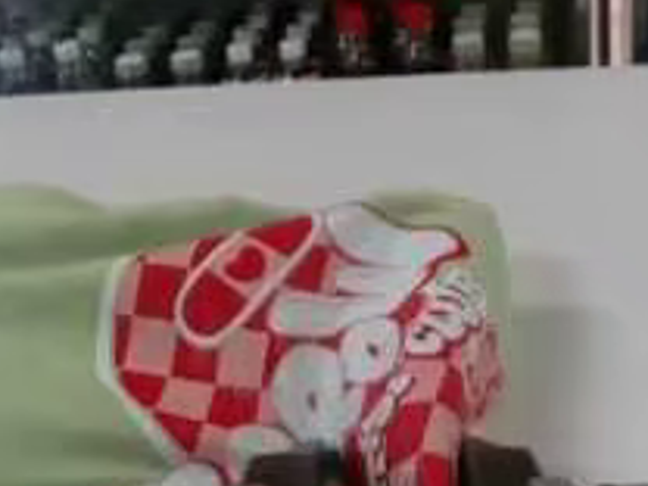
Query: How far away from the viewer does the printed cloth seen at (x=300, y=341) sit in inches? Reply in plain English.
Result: Approximately 10.0 inches.
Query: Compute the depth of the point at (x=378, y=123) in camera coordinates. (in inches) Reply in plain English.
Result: Close to 16.2 inches.
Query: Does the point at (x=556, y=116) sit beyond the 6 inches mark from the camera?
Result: Yes.
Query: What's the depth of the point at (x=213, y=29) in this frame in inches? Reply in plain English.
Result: Roughly 57.3 inches.
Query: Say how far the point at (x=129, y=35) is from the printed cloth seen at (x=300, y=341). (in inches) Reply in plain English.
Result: Roughly 51.6 inches in a straight line.
